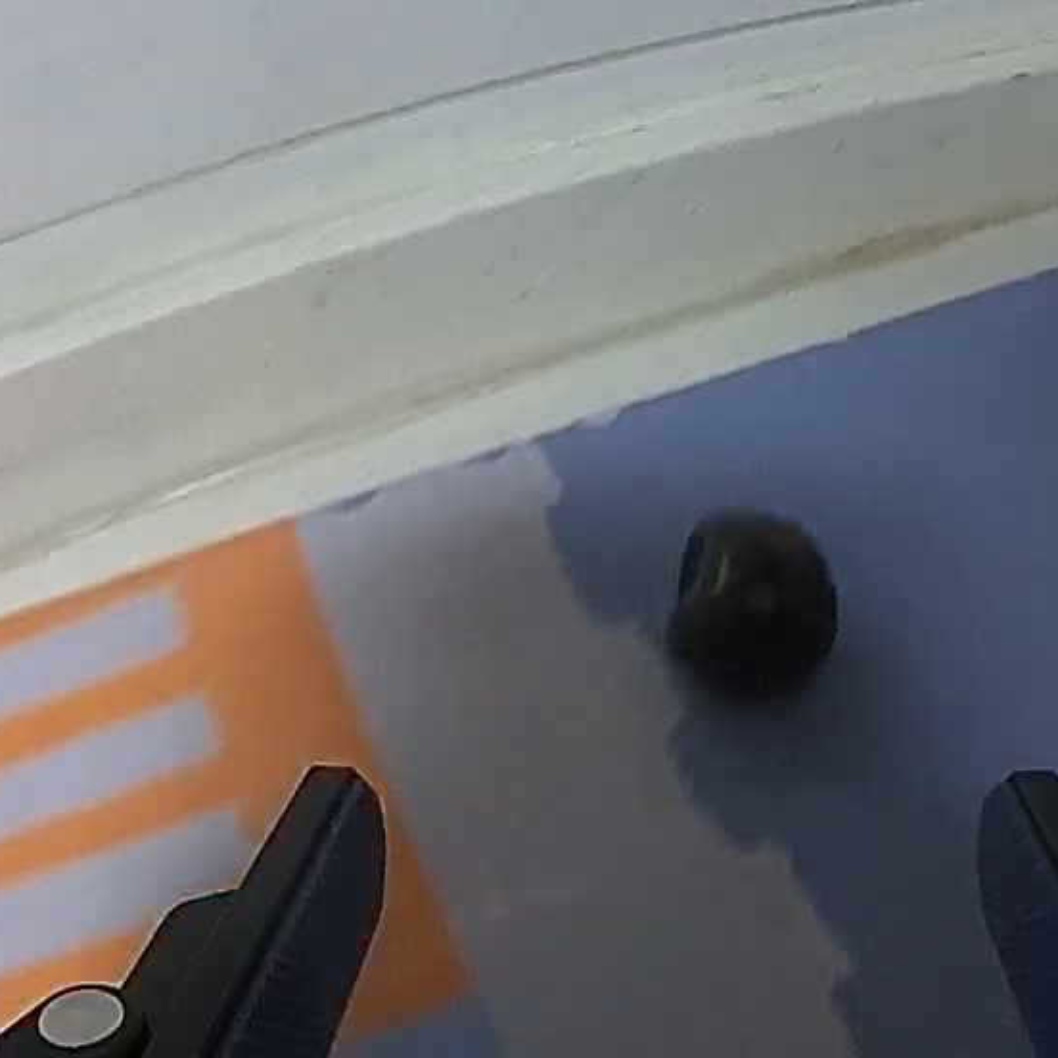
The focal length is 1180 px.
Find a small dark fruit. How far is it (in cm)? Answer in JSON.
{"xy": [754, 602], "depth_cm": 18.5}
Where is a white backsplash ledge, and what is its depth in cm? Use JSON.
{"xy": [505, 225], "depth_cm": 23.6}
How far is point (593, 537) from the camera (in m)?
0.22
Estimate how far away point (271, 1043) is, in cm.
8.1
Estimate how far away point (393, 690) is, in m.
0.20
